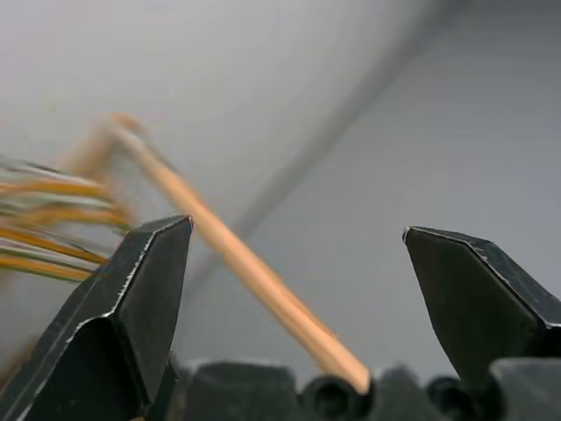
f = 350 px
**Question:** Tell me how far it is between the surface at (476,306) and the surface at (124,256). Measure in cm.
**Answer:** 7.4 cm.

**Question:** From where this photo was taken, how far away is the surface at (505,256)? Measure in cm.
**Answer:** 7.4 cm.

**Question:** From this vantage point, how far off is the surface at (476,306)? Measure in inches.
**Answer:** 2.9 in.

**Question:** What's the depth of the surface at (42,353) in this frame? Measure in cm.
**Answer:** 5.3 cm.

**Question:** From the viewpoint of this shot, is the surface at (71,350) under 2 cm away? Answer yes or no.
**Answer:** No.

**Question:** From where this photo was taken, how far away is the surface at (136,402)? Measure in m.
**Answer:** 0.068 m.

